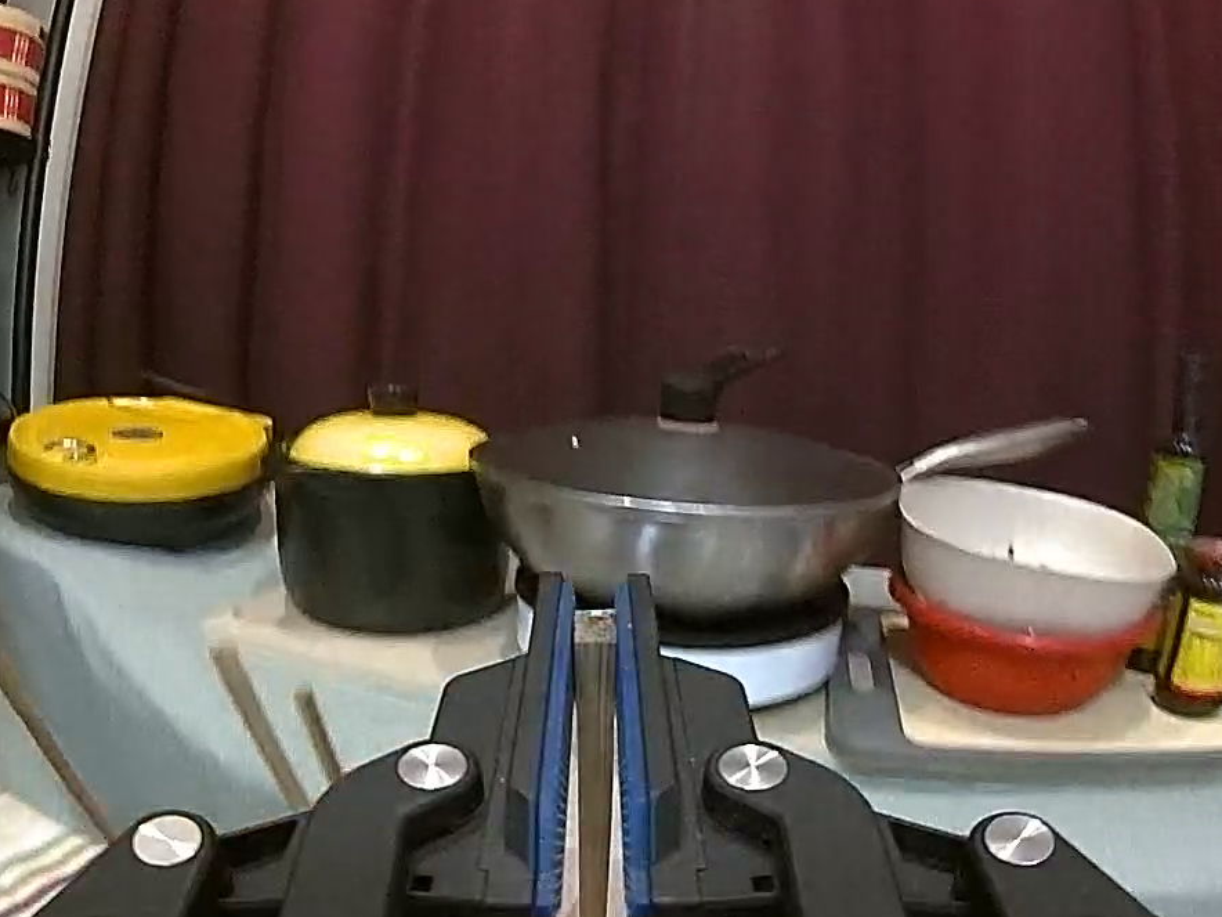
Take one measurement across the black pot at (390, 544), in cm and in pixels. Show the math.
Real size ≈ 19.3 cm
Edge pixels: (367, 409), (405, 633)
Apparent size = √((405 − 367)² + (633 − 409)²) = 227 px
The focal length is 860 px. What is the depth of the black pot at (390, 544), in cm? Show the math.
Distance = focal length × real size / apparent size = 860 × 19.3 / 227 = 73.1 cm
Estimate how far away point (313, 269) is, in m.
1.093
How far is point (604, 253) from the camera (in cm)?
103.3
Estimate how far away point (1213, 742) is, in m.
0.454
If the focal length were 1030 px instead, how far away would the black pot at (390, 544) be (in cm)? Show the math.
Distance = focal length × real size / apparent size = 1030 × 19.3 / 227 = 87.6 cm
